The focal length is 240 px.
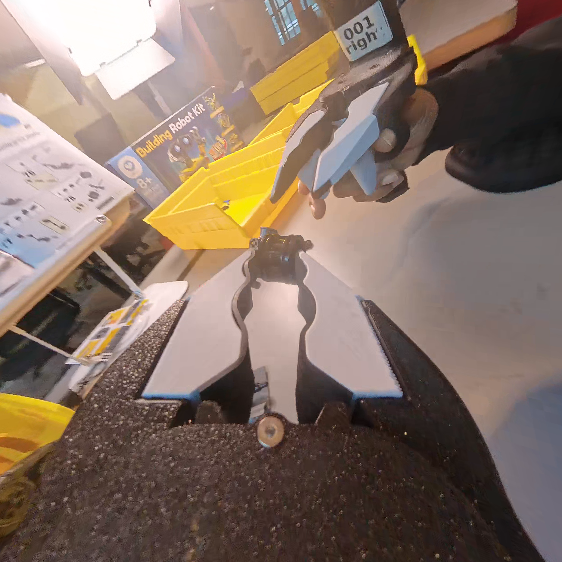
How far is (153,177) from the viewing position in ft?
1.88

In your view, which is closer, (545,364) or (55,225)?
(545,364)

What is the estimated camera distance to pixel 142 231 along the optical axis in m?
2.38

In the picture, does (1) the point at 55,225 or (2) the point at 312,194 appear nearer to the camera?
(2) the point at 312,194

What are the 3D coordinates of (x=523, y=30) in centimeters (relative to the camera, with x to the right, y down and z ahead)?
(64.3, -66.5, 64.1)

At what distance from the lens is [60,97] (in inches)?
30.78

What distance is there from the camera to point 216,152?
0.64 meters

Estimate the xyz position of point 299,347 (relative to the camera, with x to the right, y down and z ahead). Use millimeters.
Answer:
(19, 64, 239)

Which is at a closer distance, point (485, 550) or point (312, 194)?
point (485, 550)

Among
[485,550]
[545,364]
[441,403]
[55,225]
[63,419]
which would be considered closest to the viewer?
[485,550]

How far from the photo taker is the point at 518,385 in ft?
0.48

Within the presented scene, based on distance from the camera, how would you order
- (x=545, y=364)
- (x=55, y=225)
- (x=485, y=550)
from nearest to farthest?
(x=485, y=550) → (x=545, y=364) → (x=55, y=225)

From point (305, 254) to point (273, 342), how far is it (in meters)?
0.16

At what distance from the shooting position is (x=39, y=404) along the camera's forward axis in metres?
0.20

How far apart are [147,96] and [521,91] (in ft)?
2.27

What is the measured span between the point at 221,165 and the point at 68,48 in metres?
0.34

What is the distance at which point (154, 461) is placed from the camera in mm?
48

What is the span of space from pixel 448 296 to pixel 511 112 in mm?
188

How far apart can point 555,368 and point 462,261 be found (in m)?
0.10

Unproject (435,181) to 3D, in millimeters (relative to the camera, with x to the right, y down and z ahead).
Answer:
(192, -124, 302)

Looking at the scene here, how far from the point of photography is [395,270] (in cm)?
24.4

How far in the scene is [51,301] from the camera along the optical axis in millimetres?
1724

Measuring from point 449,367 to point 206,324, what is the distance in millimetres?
171
